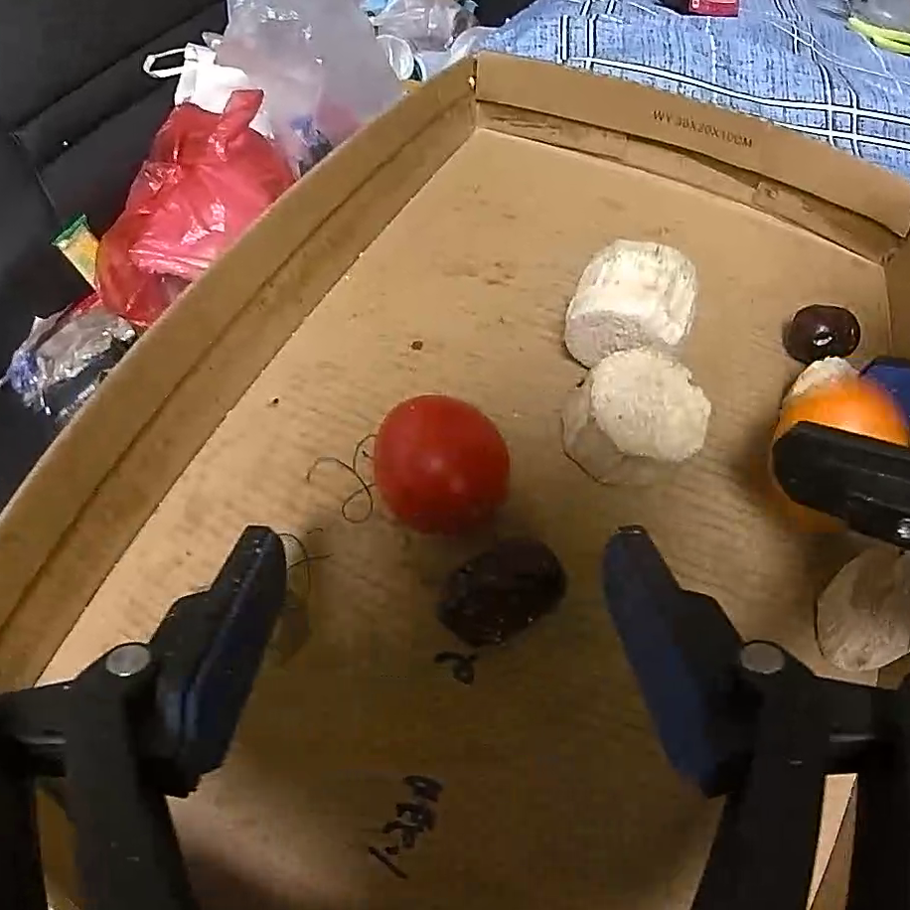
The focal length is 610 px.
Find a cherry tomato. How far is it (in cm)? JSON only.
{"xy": [439, 452], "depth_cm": 12.5}
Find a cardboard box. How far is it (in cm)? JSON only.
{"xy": [423, 263], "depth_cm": 20.4}
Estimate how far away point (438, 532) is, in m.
0.13
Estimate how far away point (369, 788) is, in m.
0.11
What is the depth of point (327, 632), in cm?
12.8
